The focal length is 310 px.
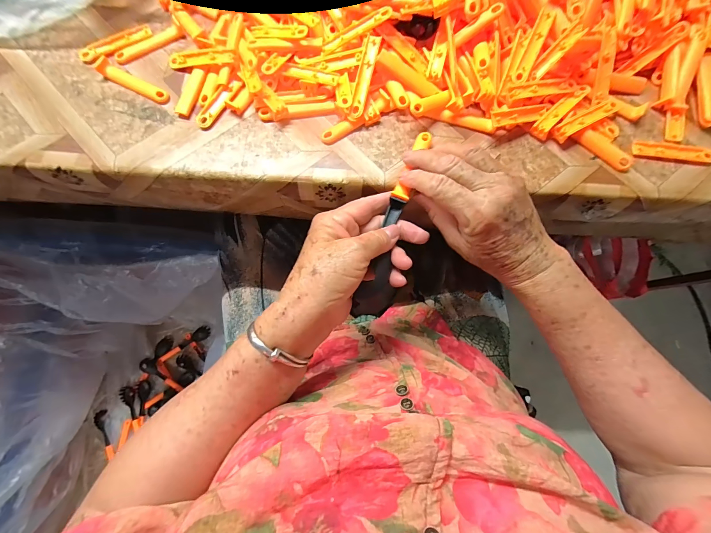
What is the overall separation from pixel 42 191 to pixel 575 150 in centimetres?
56.7

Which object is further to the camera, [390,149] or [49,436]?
[49,436]

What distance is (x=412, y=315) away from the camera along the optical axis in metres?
0.441

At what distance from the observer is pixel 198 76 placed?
0.317 m

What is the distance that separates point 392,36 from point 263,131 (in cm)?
16.0

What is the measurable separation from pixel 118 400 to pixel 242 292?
0.753 meters

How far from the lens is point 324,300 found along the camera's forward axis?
0.746ft

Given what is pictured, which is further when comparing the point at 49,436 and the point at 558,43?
the point at 49,436

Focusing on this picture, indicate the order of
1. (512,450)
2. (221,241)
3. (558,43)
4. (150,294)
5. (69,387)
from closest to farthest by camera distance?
(512,450) < (558,43) < (221,241) < (150,294) < (69,387)

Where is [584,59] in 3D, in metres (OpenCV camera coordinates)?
(0.228, -0.205, 0.306)

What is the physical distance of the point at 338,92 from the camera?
0.980 feet

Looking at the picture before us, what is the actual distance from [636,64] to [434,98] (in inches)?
8.67

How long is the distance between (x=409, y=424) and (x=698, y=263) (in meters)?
1.663

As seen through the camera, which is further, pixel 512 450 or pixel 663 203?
pixel 663 203

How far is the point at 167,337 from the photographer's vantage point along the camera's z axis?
0.926 meters

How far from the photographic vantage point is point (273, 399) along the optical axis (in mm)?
243

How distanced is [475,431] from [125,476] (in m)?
0.247

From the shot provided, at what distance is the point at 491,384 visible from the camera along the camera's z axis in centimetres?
36.5

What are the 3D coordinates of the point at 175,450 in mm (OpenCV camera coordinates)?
(-127, 130, 217)

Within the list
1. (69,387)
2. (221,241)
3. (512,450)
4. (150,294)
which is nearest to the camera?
(512,450)

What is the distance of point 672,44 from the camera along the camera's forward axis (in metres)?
0.313

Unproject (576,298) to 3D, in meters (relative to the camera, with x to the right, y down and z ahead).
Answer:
(0.181, 0.026, 0.253)

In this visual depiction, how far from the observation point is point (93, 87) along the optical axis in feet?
1.032
